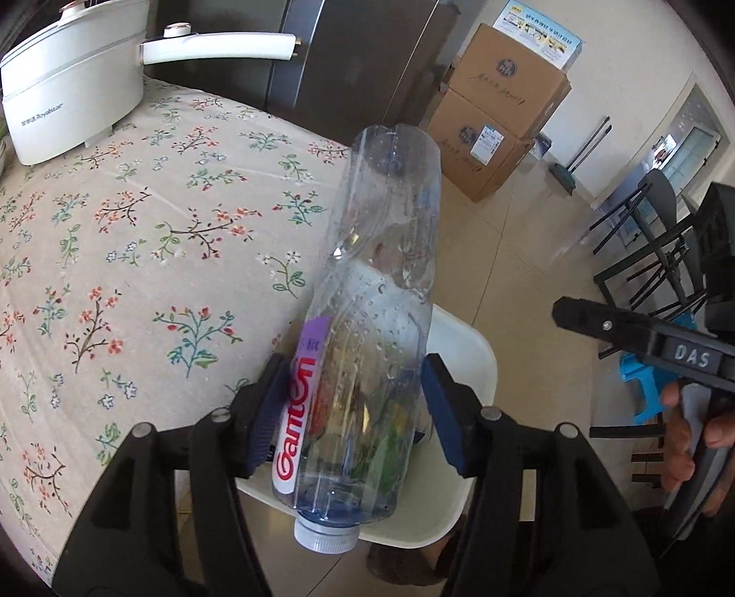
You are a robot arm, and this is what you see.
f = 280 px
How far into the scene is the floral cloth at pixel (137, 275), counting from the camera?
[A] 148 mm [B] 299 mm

[A] 148 mm

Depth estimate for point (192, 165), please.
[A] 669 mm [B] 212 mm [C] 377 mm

[B] 212 mm

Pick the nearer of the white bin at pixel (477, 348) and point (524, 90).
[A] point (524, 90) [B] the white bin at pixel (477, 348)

[B] the white bin at pixel (477, 348)

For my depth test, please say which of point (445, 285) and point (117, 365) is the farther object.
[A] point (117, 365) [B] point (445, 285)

[B] point (445, 285)

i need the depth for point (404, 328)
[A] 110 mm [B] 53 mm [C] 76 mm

[A] 110 mm

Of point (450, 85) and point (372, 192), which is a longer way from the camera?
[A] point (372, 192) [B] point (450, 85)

[B] point (450, 85)

